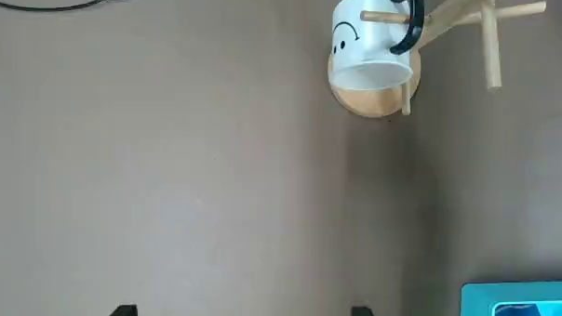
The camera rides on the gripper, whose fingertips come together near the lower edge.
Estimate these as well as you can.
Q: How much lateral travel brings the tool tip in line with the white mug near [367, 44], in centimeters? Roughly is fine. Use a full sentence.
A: Seen from the wrist camera, the white mug near [367, 44] is offset from the fingertips by 11 centimeters right.
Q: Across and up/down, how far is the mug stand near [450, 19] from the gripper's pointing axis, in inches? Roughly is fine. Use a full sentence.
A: In the gripper frame, pointing the fingers straight at the mug stand near [450, 19] calls for a shift of 7 inches right and 8 inches up.
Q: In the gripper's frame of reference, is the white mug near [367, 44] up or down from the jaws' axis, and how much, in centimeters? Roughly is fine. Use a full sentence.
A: The gripper's vertical error to the white mug near [367, 44], expressed in its own frame, is 18 centimeters up.
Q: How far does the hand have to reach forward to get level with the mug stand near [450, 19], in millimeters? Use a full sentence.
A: Along the tool axis, the mug stand near [450, 19] sits beyond the tool tip by 210 millimeters.
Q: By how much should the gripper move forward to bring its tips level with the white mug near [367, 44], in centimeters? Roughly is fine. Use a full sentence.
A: The remaining forward travel before the fingers are even with the white mug near [367, 44] is 25 centimeters.
